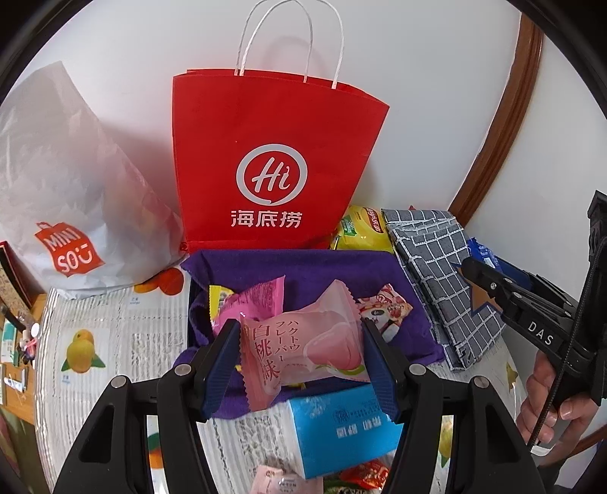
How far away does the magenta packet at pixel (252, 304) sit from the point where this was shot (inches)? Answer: Estimated at 10 inches.
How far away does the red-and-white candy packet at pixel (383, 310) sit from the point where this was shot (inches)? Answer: Estimated at 11 inches.
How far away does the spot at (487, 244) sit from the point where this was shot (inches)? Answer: Estimated at 20 inches.
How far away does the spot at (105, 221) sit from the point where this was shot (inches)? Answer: Estimated at 7 inches.
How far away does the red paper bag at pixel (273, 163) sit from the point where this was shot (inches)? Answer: Estimated at 10 inches.
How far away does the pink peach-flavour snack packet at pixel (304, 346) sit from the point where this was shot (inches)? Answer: Estimated at 4 inches.
